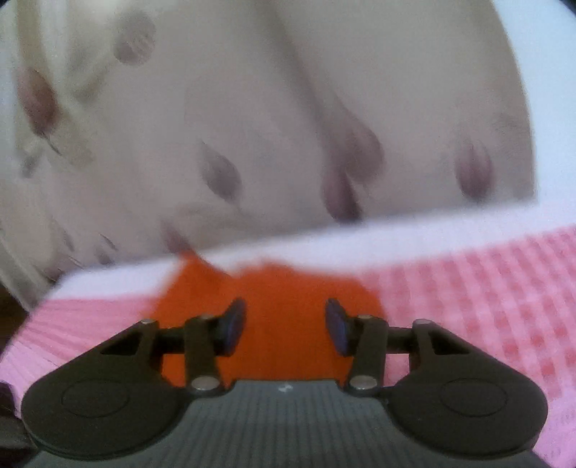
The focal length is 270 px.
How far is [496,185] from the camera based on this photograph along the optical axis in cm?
22.3

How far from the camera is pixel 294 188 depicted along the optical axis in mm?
292

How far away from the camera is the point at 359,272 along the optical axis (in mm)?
242

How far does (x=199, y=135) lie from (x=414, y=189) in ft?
0.788

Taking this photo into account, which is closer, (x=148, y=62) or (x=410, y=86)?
(x=410, y=86)

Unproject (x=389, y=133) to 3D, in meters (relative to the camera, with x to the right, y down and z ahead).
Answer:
(0.084, -0.100, 0.201)

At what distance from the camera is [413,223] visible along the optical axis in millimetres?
260

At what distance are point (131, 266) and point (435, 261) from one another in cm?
46.9

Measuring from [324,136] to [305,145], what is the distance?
0.023 m

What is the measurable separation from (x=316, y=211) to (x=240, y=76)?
6.77 inches

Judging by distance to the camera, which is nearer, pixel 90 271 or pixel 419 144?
pixel 419 144

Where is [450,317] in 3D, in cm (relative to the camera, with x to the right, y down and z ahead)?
(11.6, 4.8, 16.6)

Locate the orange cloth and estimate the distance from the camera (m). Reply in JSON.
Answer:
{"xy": [281, 288], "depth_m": 0.250}

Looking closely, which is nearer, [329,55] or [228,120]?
[329,55]

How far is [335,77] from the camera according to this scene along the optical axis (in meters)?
0.179

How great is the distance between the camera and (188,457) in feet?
0.115

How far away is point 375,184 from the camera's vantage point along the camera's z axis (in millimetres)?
239

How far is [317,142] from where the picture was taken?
0.257 m
